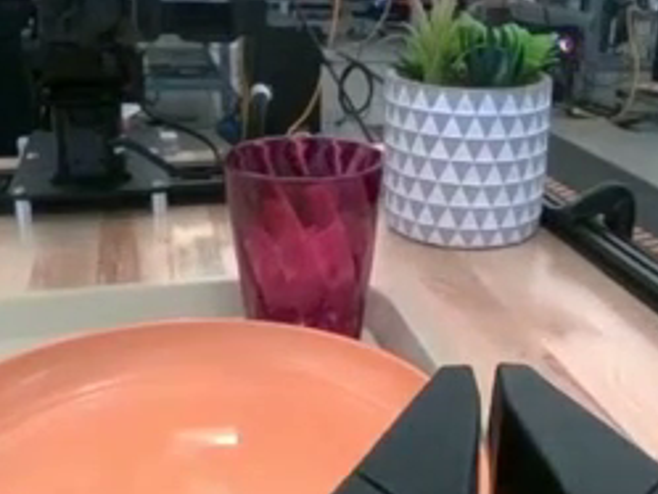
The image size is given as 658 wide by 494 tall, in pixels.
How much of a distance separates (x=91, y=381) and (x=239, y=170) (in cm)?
13.6

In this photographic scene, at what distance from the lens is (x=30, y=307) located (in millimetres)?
498

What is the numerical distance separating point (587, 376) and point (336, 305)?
14.7cm

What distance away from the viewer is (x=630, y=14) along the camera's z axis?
193.72 inches

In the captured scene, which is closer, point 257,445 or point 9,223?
point 257,445

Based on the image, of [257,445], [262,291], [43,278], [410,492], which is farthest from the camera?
[43,278]

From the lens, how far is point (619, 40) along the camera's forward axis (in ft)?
16.413

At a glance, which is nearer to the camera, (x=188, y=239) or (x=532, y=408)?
(x=532, y=408)

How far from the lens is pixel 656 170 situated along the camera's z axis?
158.27 inches

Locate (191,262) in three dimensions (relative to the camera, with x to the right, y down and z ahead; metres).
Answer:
(-0.098, 0.012, 0.631)

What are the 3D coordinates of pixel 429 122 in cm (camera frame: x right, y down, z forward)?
(7.6, -9.2, 63.2)

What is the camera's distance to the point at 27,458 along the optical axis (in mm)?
378

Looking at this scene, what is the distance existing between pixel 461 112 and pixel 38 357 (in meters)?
0.346

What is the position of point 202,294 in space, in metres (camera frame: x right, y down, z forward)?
(-0.075, 0.029, 0.521)

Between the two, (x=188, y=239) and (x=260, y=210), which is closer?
(x=260, y=210)

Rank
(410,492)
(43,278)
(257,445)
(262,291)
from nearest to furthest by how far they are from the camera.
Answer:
(410,492) < (257,445) < (262,291) < (43,278)

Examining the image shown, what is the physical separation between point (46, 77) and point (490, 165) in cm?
35.0

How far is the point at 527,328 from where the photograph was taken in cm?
53.1

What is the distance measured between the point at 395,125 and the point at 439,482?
0.602m

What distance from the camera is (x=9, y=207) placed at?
0.732 m

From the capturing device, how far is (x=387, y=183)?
27.20 inches

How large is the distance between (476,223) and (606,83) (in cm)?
468.0

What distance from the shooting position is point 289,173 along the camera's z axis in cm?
48.7
